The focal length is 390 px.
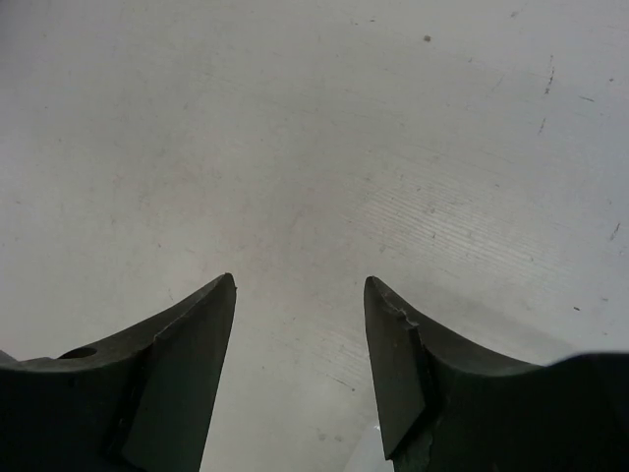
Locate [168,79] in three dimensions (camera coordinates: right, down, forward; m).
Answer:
(-0.160, -0.178, 0.419)

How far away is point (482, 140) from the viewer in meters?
0.336

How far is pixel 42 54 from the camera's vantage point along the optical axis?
1.528 ft

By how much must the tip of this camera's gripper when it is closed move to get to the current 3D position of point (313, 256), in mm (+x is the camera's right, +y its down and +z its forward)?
(5, -3, 222)

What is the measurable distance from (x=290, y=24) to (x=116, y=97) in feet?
0.707

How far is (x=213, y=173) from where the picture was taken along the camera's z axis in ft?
1.317

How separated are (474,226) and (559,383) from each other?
318mm

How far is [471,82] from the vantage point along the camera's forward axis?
34.0 centimetres

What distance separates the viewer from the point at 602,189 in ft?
1.021

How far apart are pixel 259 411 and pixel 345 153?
266 millimetres

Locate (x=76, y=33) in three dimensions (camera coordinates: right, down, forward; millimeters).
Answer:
(-285, -248, 454)

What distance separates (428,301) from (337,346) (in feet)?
0.308

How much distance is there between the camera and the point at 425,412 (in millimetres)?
74

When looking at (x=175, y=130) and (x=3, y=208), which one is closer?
(x=175, y=130)

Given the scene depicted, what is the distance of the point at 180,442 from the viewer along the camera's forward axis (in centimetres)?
9.2

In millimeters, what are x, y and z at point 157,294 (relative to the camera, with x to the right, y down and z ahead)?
(-169, 57, 414)

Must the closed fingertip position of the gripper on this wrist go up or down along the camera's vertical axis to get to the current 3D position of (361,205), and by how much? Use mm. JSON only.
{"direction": "up", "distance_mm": 51}

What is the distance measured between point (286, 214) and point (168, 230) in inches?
5.29

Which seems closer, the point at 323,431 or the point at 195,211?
the point at 323,431

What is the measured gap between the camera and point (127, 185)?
1.405 ft

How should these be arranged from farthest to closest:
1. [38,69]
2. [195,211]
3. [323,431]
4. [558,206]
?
[38,69]
[195,211]
[323,431]
[558,206]

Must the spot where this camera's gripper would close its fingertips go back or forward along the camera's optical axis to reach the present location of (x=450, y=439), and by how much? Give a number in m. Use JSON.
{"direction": "back", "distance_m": 0.083}

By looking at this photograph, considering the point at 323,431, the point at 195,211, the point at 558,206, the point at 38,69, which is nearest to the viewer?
the point at 558,206

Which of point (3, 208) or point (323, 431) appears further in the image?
point (3, 208)

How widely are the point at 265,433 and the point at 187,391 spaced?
0.320 m

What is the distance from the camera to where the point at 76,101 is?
0.450 metres

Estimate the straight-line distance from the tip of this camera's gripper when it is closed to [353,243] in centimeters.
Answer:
21.8
